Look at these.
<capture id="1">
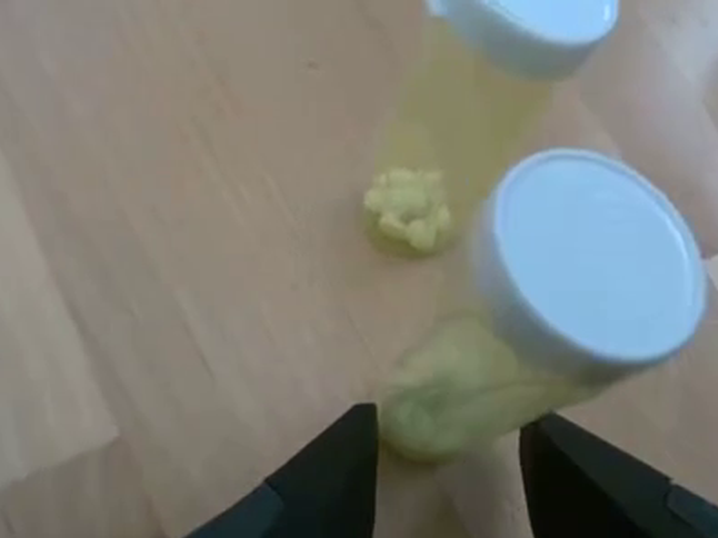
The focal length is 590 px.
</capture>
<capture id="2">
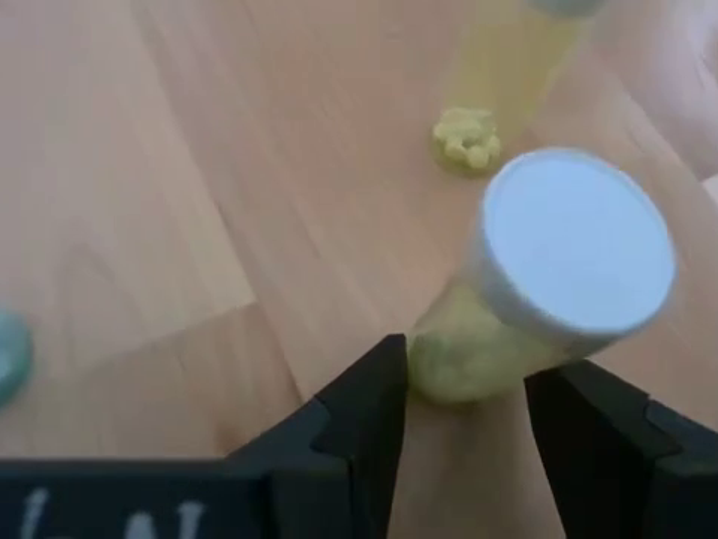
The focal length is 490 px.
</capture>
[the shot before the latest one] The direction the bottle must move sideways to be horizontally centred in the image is left.
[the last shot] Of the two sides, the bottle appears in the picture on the right.
